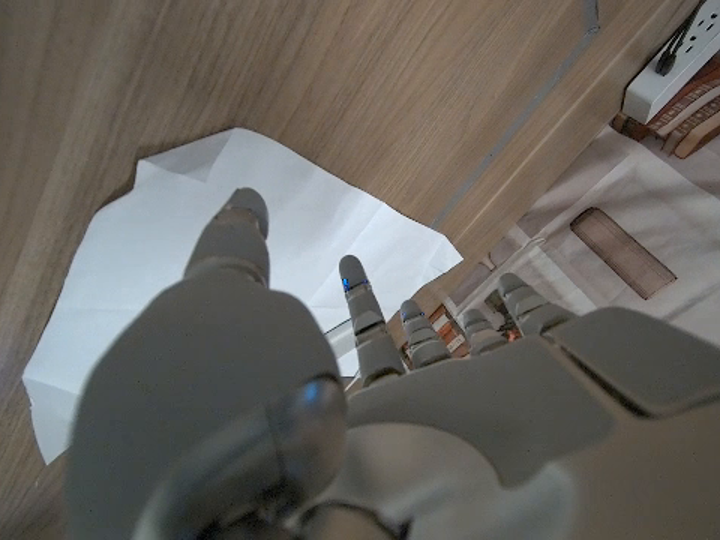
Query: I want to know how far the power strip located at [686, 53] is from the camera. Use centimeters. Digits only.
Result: 44.7
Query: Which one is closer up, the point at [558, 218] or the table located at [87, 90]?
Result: table located at [87, 90]
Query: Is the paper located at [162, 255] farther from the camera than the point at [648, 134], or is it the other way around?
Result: point at [648, 134]
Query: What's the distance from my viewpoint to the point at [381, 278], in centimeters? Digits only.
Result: 44.4
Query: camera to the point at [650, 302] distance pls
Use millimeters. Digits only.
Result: 491
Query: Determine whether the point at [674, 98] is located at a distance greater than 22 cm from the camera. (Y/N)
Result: Y.
